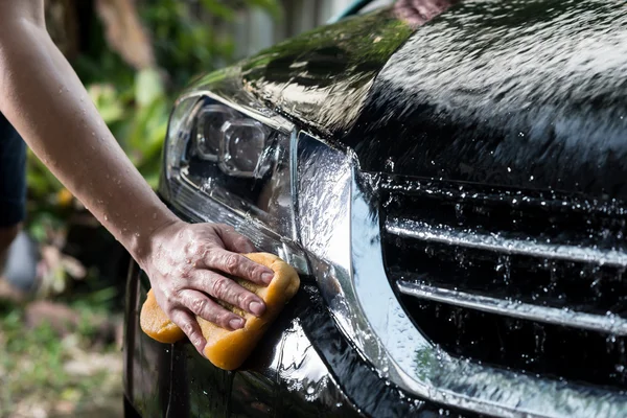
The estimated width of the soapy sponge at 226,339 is 9.8 centimetres.
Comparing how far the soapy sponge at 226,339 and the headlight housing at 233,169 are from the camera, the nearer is the soapy sponge.
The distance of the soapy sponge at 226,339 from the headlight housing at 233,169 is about 31.0 centimetres.
